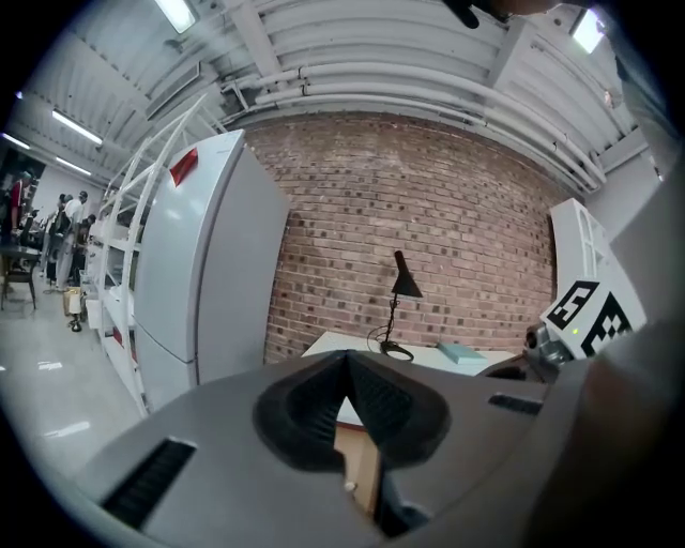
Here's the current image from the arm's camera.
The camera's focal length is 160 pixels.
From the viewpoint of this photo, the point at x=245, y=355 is 69.8 centimetres away.
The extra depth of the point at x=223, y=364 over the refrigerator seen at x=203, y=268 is 10.3 centimetres.
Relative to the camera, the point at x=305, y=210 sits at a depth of 100.8 centimetres.
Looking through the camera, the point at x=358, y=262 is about 93.6 centimetres away.
